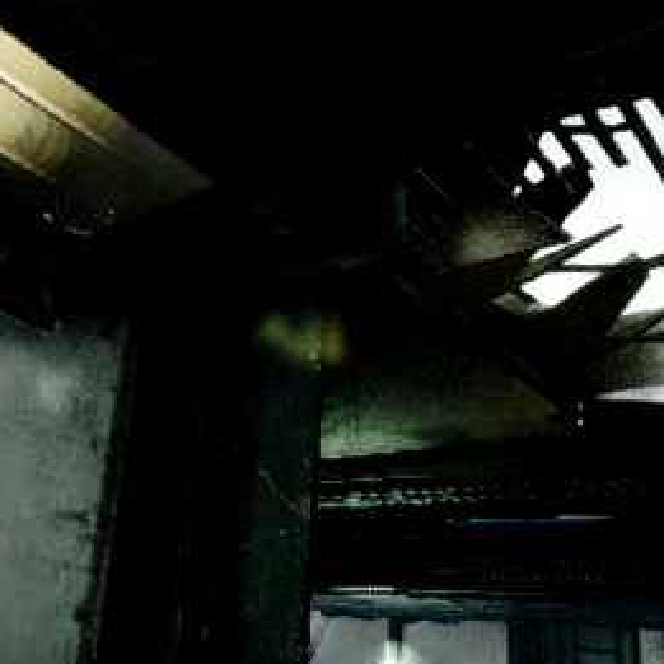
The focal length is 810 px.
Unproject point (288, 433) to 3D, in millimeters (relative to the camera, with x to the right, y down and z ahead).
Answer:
(-85, 184, 1477)

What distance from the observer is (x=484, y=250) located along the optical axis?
2356mm

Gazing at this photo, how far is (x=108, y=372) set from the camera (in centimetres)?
113

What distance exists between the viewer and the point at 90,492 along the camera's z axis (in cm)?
106

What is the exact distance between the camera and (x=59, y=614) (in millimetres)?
985

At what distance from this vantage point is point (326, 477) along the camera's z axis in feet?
14.5

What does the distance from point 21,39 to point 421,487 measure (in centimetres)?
405

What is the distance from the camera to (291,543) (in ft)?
4.67

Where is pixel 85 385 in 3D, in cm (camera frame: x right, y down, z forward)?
(-35, 7, 109)

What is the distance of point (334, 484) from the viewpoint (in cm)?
479

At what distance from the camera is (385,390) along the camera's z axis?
3.22m

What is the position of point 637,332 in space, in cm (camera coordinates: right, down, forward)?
(107, 0, 322)

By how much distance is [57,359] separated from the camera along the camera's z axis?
1.06 m

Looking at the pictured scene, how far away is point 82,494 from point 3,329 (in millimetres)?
248
